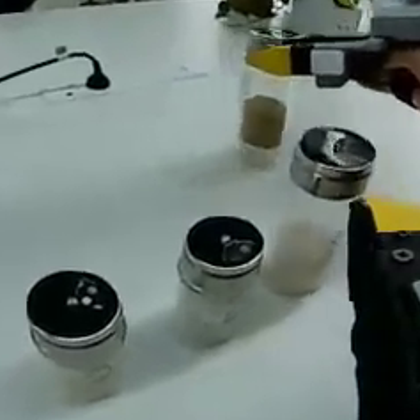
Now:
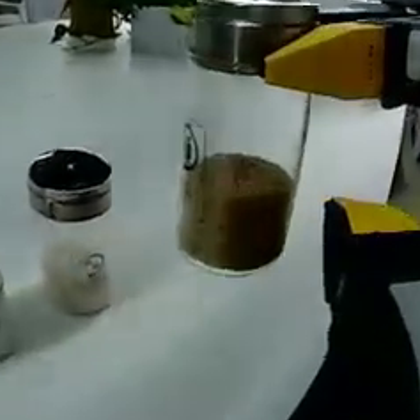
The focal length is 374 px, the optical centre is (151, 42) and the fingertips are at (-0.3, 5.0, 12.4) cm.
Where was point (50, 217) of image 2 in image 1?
[311, 191]
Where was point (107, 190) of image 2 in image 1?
[370, 169]
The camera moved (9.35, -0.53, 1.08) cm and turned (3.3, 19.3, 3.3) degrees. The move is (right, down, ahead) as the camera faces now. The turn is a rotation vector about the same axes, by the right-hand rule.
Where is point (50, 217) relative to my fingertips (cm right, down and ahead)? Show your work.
Match in image 1: (311, 191)
Lens distortion: too large to triangulate
Estimated depth ~ 19.9 cm
Right of the camera ~ -6.0 cm
Down from the camera ~ 10.4 cm
From the fingertips = (right, down, depth) - fingertips = (-6.0, 10.4, 19.9) - (-0.3, 5.0, 12.4) = (-5.7, 5.4, 7.5) cm
Would closing now pinch that exact spot? no
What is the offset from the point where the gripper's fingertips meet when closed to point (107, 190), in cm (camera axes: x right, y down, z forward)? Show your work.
Match in image 1: (370, 169)
Lens distortion: too large to triangulate
Estimated depth ~ 21.0 cm
Right of the camera ~ -2.7 cm
Down from the camera ~ 8.8 cm
From the fingertips = (right, down, depth) - fingertips = (-2.7, 8.8, 21.0) - (-0.3, 5.0, 12.4) = (-2.4, 3.8, 8.6) cm
Would closing now pinch that exact spot? no
